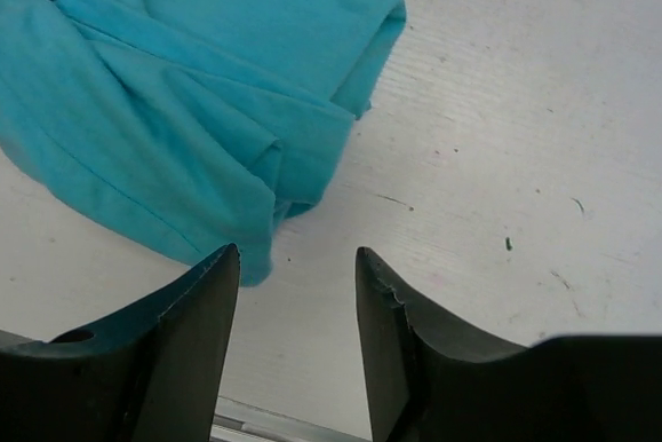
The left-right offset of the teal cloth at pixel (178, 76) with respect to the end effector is 4.7 centimeters to the left.
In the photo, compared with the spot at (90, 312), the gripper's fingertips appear higher.
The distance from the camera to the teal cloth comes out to 17.4 centimeters.
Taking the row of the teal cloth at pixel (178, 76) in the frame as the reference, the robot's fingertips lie below it.
